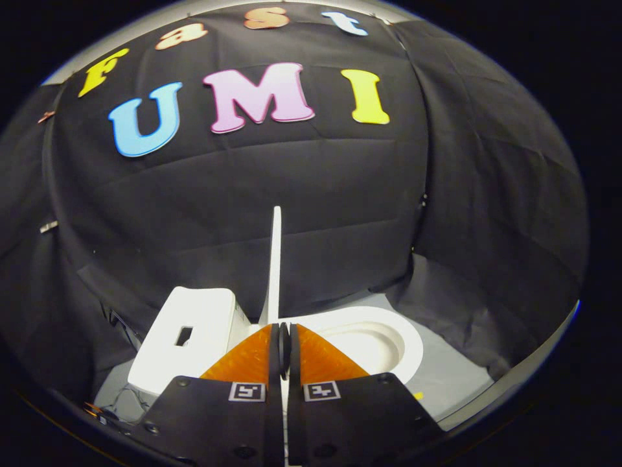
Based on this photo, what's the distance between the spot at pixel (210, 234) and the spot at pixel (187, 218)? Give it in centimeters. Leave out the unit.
12.3

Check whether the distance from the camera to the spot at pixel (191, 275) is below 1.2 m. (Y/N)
Y

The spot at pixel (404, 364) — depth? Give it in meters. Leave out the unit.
0.411

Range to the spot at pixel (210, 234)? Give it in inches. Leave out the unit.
30.8

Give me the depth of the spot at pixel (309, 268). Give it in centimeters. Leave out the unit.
97.8

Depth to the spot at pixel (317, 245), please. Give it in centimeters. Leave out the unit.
92.3

